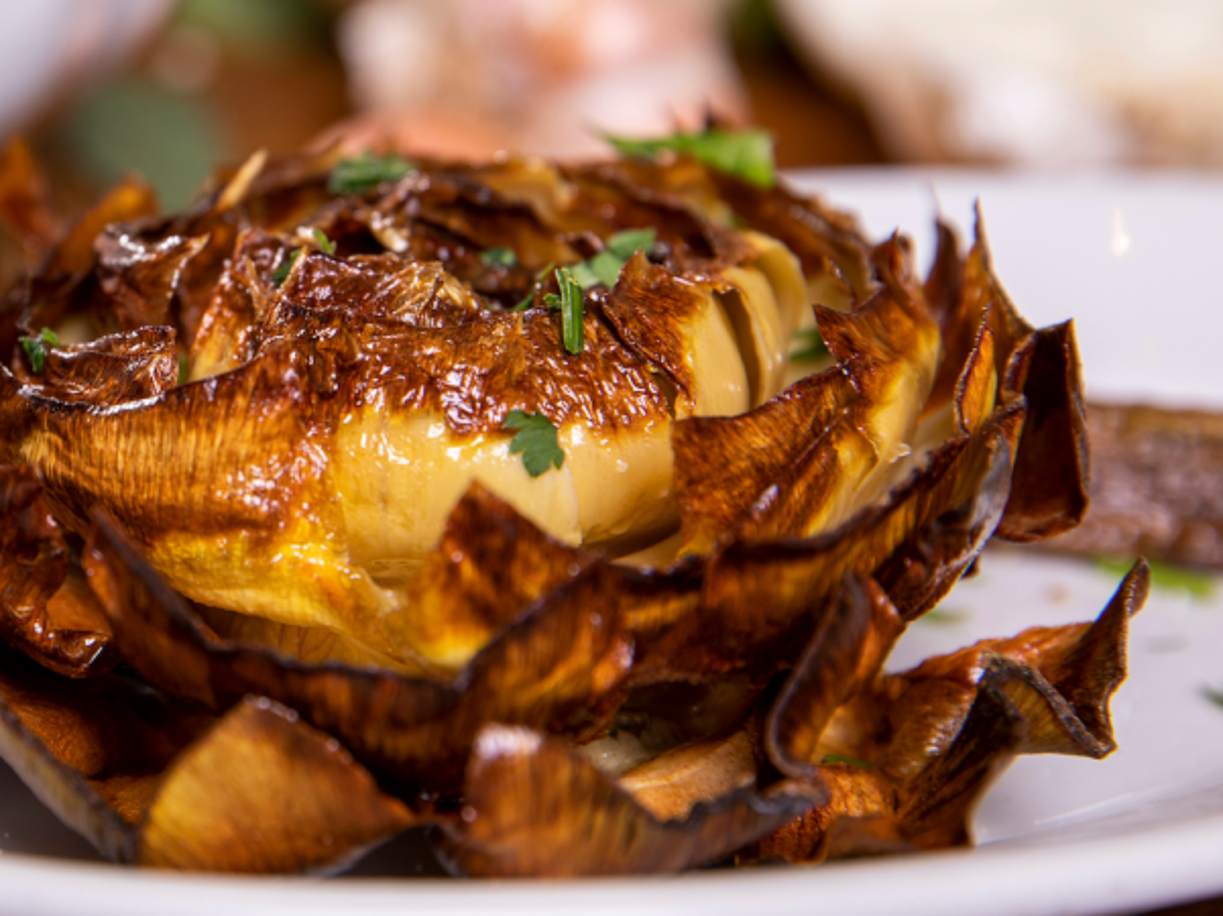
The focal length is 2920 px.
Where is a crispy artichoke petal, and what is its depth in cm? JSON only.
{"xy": [383, 703], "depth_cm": 20.6}
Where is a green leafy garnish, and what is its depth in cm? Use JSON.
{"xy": [711, 151], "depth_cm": 27.5}
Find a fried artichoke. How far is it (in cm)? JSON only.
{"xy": [442, 516], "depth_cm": 21.7}
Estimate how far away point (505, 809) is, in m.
0.202
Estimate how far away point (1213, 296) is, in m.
0.320
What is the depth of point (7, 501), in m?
0.219
